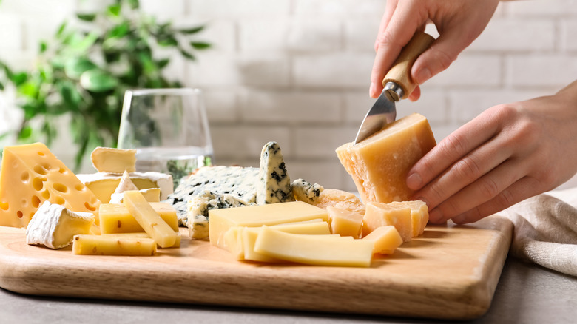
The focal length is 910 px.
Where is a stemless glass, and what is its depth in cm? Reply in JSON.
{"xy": [166, 130], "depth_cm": 87.6}
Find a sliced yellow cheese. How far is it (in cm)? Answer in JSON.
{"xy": [314, 248], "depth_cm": 58.7}
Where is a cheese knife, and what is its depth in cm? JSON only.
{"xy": [393, 86], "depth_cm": 71.8}
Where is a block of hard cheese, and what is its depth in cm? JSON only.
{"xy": [259, 217], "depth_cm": 63.9}
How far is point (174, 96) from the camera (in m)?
0.89
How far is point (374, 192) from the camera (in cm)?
71.4
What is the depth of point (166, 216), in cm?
65.9
